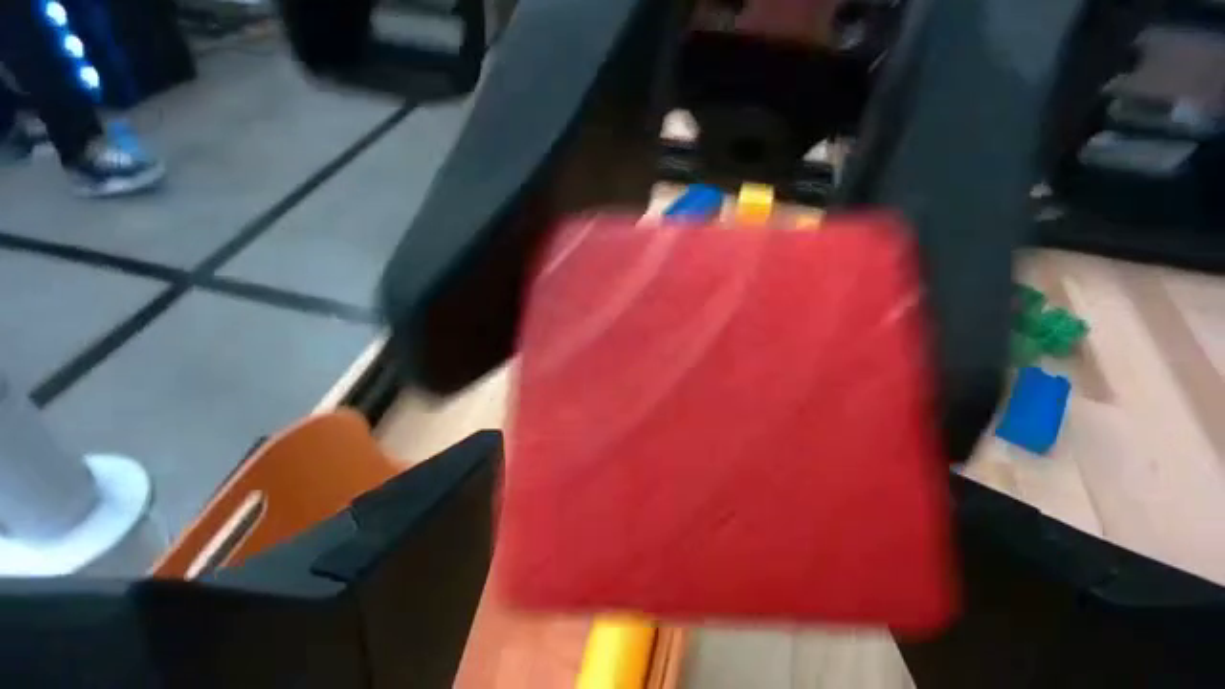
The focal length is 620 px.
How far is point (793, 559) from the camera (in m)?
0.044
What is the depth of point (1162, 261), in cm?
57.9
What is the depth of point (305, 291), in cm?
184.6
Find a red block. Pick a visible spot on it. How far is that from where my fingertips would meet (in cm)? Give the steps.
Where the fingertips would meet: pixel (675, 458), depth ≈ 11.0 cm
Red block: pixel (728, 422), depth ≈ 4.6 cm
Ahead = object depth - fingertip depth = 4.6 - 11.0 = -6.4 cm
Right of the fingertips ≈ -0.2 cm
Down from the fingertips ≈ -1.4 cm
Straight-line distance = √(ahead² + right² + down²) = √((-6.4)² + (-0.2)² + (-1.4)²) = 6.6 cm
